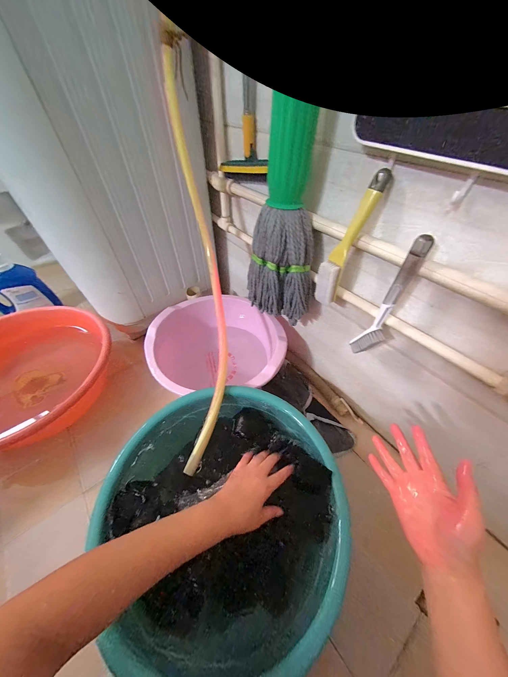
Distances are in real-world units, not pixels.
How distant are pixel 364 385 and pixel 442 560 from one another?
389 millimetres

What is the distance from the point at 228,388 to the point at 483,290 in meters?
0.47

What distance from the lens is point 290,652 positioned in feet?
0.97

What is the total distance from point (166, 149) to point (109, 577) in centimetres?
76.2

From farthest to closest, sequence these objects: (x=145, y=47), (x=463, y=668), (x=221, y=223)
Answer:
1. (x=221, y=223)
2. (x=145, y=47)
3. (x=463, y=668)

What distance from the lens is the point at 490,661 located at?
20.5cm

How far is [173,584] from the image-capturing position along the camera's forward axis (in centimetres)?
32.0

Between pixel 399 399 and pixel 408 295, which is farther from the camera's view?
pixel 399 399

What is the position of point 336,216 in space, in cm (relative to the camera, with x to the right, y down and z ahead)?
(15.9, -23.4, 43.2)

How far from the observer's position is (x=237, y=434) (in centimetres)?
46.4

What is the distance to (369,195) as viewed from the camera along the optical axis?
350mm

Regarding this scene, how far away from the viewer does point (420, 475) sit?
312 millimetres

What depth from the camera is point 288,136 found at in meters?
0.34

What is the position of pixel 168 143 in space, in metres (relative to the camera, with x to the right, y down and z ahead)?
(-0.201, -0.458, 0.528)

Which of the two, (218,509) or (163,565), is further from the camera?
(218,509)

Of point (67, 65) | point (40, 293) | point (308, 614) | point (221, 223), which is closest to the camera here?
point (308, 614)

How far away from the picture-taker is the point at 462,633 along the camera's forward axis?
22.1 centimetres

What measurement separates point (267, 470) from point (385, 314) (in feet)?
1.13

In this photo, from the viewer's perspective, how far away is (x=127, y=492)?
404mm

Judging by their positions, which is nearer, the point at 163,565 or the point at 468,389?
the point at 163,565

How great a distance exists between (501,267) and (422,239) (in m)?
0.10

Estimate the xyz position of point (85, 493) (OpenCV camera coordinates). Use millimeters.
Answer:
(-405, 375, 541)

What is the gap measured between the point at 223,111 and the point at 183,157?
15.6 centimetres
